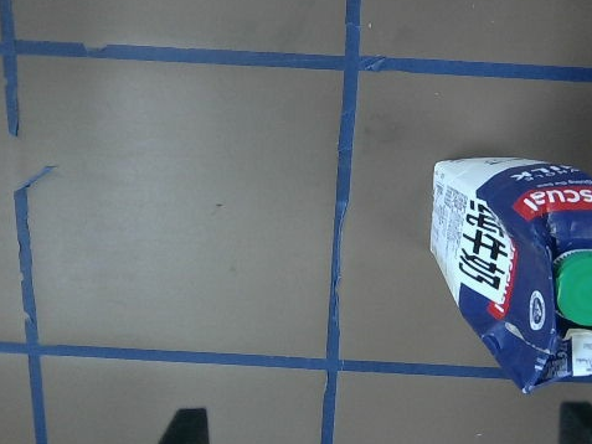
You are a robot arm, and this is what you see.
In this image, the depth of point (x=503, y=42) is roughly 392 mm.
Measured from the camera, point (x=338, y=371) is 473 mm away.
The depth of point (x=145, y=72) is 419 mm.
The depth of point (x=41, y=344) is 487 mm.
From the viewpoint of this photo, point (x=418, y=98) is 408 mm away.
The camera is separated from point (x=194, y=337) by 474 mm.
